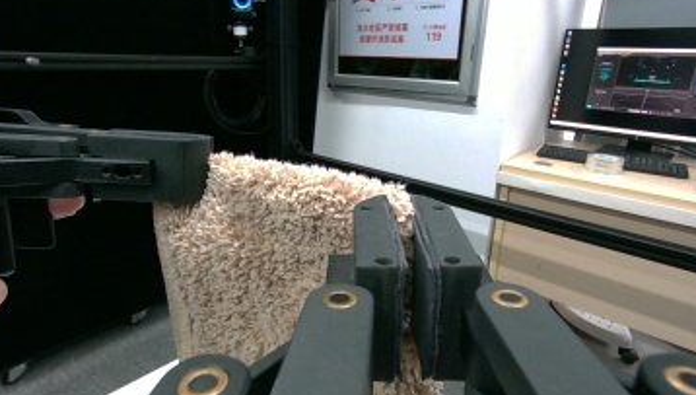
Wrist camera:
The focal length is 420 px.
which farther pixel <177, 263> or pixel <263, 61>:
pixel <263, 61>
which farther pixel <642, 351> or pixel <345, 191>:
pixel <642, 351>
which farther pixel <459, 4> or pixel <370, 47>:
pixel <370, 47>
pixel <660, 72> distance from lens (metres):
1.33
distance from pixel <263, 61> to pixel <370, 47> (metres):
0.38
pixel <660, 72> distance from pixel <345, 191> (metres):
1.62
